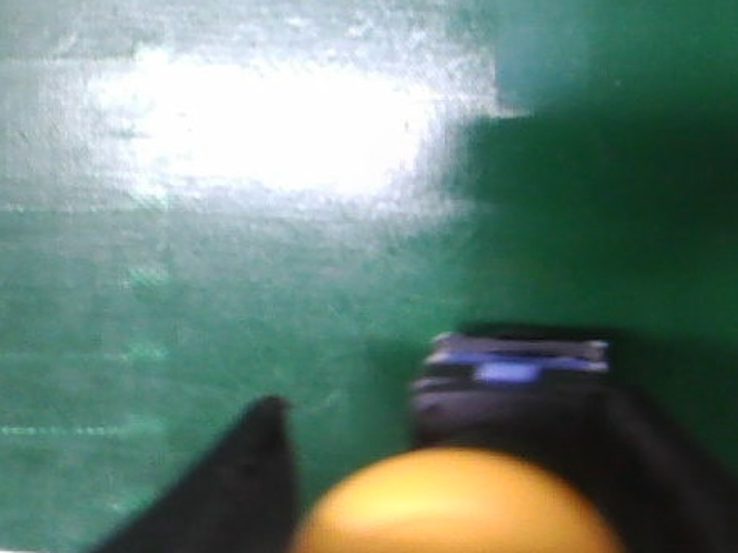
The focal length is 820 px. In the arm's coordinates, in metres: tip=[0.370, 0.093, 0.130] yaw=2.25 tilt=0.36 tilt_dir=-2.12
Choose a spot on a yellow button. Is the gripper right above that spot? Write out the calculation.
Yellow button: at (443, 550)
Where the gripper would land: (465, 457)
Offset right in the picture ≈ 0.000 m
Offset up in the picture ≈ -0.003 m
Picture right, in the arm's axes = (cos(yaw), sin(yaw)) = (cos(2.25), sin(2.25)) = (-0.628, 0.778)
Picture up, in the arm's axes = (-sin(yaw), cos(yaw)) = (-0.778, -0.628)
Move = offset right * picture right + offset up * picture up = 0.000 * (-0.628, 0.778) + (-0.003) * (-0.778, -0.628) = (0.002, 0.002) m
New position = tip + move = (0.370, 0.093) + (0.002, 0.002) = (0.372, 0.095) m
Length of the move = sqrt(0.002^2 + 0.002^2) = 0.003 m
Lined up (within 0.02 m)? 0.003 < 0.02, so yes
